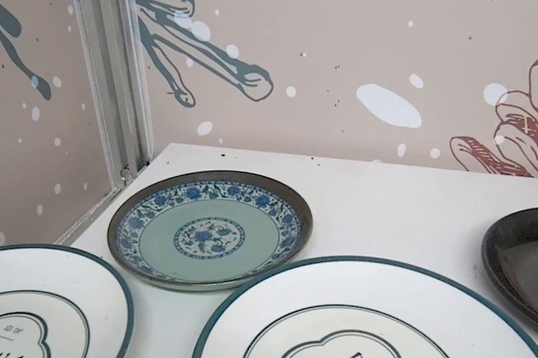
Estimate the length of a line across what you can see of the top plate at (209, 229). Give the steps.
True size ≈ 15.2 cm
Opposite edges: (108, 230), (310, 230)
Size in the image = 310 - 108 = 202 px
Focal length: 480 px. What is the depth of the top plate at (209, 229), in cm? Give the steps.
Distance = focal length × true size / size in the image = 480 × 15.2 / 202 = 36.1 cm
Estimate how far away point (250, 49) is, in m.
0.468
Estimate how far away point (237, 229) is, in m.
0.379
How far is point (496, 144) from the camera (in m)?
0.448
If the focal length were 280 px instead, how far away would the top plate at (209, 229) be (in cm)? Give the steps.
Distance = focal length × true size / size in the image = 280 × 15.2 / 202 = 21.1 cm
